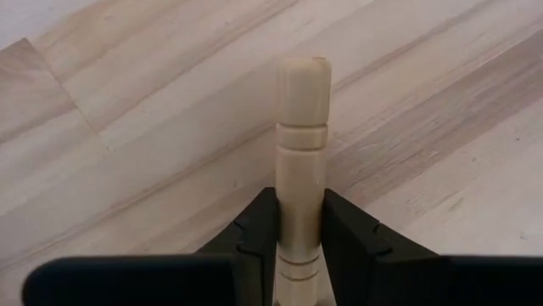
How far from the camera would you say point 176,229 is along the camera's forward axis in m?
0.109

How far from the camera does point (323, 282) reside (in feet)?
0.383

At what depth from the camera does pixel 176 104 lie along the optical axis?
102 mm

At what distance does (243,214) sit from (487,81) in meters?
0.122

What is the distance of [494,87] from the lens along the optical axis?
12.2 cm

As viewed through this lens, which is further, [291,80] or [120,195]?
[120,195]

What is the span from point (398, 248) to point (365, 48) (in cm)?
8.1

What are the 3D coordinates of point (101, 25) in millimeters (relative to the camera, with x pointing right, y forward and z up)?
(-60, 94, 45)

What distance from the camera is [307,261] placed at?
101 millimetres

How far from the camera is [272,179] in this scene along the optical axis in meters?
0.112

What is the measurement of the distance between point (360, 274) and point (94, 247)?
0.099m

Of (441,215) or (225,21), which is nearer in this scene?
(225,21)

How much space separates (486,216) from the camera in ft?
0.431

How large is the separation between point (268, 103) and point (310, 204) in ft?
0.138

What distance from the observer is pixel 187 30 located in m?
0.099

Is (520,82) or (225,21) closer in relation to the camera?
(225,21)

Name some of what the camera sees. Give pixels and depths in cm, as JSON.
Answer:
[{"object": "pale wooden tool handle", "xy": [301, 171], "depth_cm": 8.9}]

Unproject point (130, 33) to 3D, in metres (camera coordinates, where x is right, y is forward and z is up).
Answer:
(-0.051, 0.096, 0.043)
